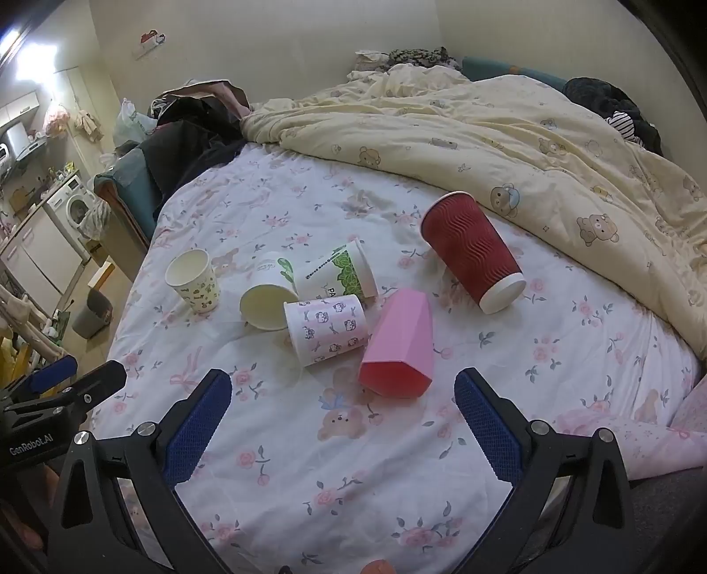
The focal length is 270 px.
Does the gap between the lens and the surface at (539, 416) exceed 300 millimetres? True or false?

false

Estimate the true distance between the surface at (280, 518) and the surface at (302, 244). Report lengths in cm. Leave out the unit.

36.5

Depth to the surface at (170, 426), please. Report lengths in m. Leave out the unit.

0.066

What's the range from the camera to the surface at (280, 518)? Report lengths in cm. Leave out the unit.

16.2

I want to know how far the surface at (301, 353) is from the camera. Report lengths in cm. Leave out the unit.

23.7

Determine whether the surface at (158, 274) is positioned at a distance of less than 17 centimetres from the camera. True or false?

false

